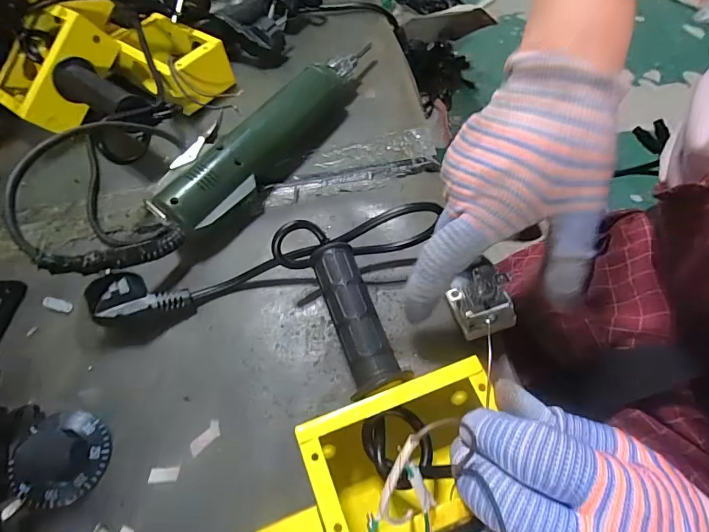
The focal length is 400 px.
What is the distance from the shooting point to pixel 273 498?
0.715ft

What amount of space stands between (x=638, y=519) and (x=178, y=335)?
25.6 cm

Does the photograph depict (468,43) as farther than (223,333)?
Yes

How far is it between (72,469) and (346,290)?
18.0 centimetres

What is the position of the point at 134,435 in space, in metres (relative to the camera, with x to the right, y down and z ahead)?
(-0.131, 0.101, 0.240)

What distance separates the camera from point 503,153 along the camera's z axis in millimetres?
201

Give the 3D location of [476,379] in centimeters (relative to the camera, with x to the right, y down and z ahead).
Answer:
(6.1, 5.7, 20.1)

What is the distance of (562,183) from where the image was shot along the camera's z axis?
19.5 centimetres

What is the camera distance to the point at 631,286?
0.284 metres

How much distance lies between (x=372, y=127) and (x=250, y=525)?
30.2 centimetres

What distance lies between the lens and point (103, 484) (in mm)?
227

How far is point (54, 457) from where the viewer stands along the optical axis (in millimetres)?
219

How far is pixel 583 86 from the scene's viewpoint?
0.187 m

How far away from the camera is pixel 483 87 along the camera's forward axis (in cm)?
149.7

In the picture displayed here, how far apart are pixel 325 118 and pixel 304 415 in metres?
0.243

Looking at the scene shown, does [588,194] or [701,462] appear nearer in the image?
[588,194]

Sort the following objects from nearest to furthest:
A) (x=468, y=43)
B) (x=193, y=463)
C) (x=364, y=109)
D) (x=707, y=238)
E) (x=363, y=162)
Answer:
(x=707, y=238) < (x=193, y=463) < (x=363, y=162) < (x=364, y=109) < (x=468, y=43)

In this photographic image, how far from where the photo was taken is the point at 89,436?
0.764ft

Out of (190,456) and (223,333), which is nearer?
(190,456)

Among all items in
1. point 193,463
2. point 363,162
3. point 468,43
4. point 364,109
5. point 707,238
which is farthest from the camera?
point 468,43

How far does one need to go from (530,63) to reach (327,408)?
0.710ft

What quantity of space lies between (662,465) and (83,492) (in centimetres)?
29.1

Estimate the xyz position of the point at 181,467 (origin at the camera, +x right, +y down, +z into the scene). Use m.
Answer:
(-0.097, 0.114, 0.228)
